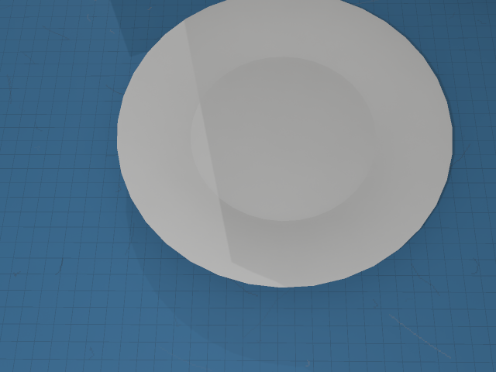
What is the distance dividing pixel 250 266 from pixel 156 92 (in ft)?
0.430

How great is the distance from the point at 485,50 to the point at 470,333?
7.58 inches

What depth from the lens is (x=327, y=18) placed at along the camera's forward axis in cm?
44.1

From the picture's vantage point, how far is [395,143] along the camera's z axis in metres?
0.408

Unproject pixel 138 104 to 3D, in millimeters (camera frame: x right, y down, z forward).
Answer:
(-69, -52, 416)

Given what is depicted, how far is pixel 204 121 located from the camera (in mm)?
423

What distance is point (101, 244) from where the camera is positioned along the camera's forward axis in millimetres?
395

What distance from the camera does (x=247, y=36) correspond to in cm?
44.1

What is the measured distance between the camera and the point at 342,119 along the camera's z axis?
42.1cm

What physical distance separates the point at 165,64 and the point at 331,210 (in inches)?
5.64

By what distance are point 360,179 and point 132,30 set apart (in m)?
0.189

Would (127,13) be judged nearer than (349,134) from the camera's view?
No

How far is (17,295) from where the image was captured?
384 mm

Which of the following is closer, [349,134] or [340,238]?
[340,238]

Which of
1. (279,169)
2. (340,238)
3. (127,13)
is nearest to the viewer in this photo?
(340,238)

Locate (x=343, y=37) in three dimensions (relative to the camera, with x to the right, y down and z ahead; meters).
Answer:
(0.063, -0.098, 0.437)

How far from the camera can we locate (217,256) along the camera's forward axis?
1.229 feet

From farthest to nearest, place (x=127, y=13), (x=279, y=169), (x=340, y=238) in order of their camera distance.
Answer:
1. (x=127, y=13)
2. (x=279, y=169)
3. (x=340, y=238)

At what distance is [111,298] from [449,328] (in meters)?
0.193

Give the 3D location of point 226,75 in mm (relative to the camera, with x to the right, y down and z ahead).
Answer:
(-14, -73, 436)

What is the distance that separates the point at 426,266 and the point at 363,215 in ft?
0.155

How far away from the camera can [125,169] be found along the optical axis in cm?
39.6
